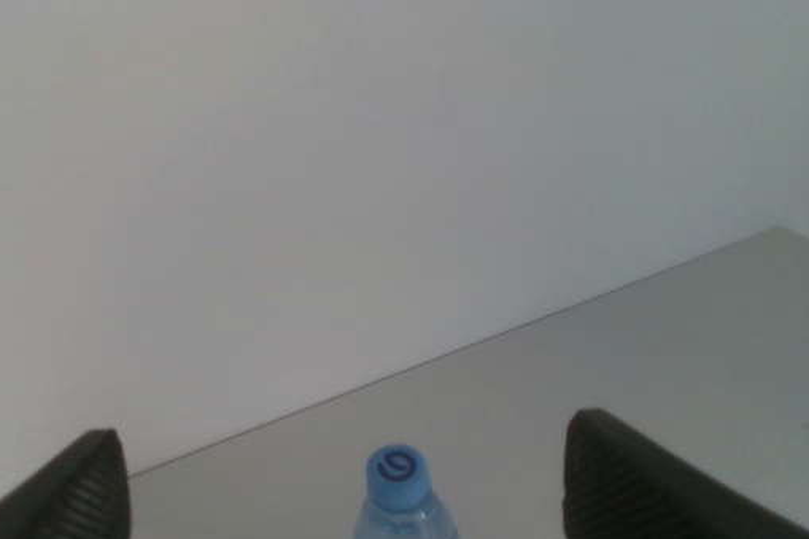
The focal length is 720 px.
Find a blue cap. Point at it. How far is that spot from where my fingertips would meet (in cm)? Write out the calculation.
Where the fingertips would meet: pixel (355, 473), depth: about 11.9 cm
Blue cap: pixel (396, 466), depth: about 35.7 cm
Forward = object depth - fingertip depth = 35.7 - 11.9 = 23.8 cm
Right of the fingertips: about 2.9 cm
Down from the fingertips: about 5.9 cm
Total distance = sqrt(forward^2 + right^2 + down^2) = sqrt(23.8^2 + 2.9^2 + 5.9^2) = 24.7 cm
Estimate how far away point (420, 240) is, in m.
0.609
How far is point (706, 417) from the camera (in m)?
0.561
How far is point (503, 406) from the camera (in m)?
0.603
